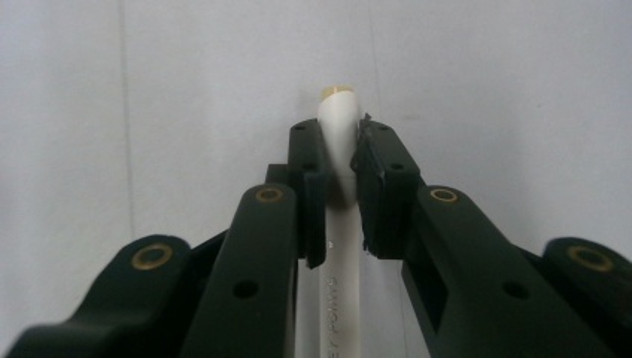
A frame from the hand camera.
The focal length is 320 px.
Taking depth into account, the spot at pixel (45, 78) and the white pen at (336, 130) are 0.111 m apart.
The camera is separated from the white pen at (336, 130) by 0.099 m.
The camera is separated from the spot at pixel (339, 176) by 0.100 m.
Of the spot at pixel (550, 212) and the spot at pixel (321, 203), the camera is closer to the spot at pixel (321, 203).
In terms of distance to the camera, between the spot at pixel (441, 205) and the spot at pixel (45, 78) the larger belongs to the spot at pixel (45, 78).
